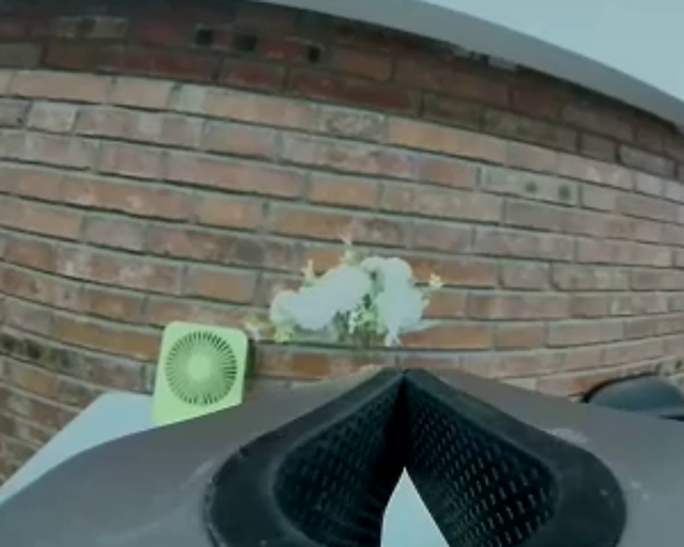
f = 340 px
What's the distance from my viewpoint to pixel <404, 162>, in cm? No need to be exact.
about 56 cm

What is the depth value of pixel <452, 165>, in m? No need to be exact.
about 0.57 m

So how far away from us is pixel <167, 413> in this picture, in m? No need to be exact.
about 0.50 m

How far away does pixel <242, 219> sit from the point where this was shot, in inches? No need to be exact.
about 22 in

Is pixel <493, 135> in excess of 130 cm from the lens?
no

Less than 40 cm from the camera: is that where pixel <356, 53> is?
no

